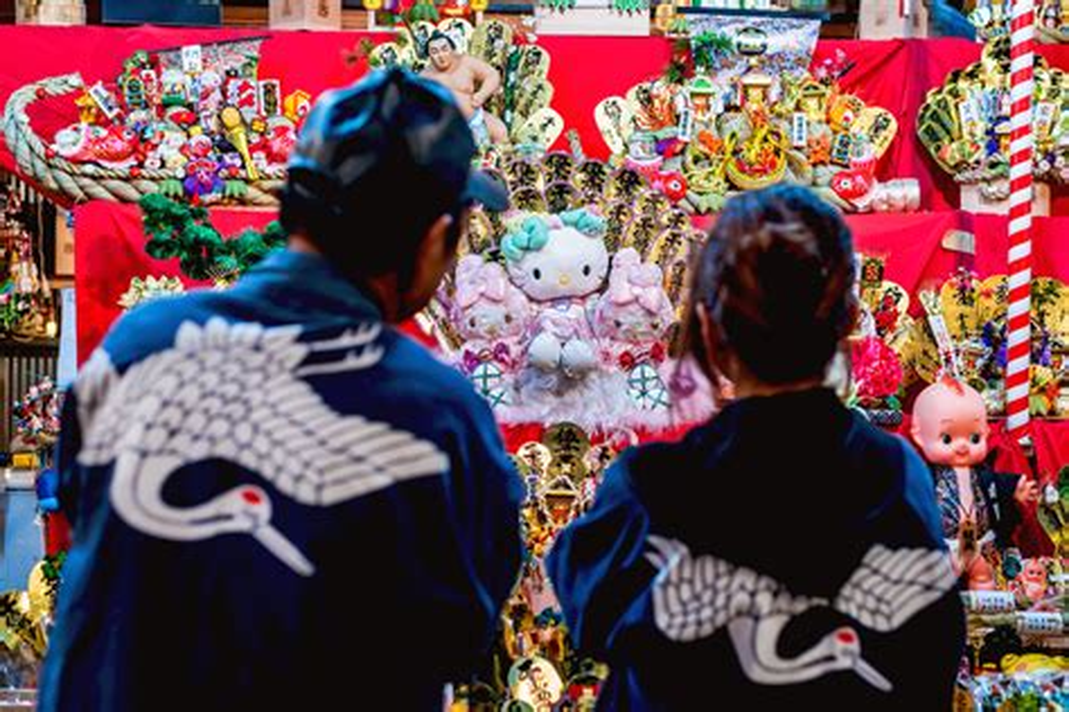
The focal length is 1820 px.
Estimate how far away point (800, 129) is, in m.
7.082
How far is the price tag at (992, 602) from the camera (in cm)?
534.4
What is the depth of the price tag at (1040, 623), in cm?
530.9
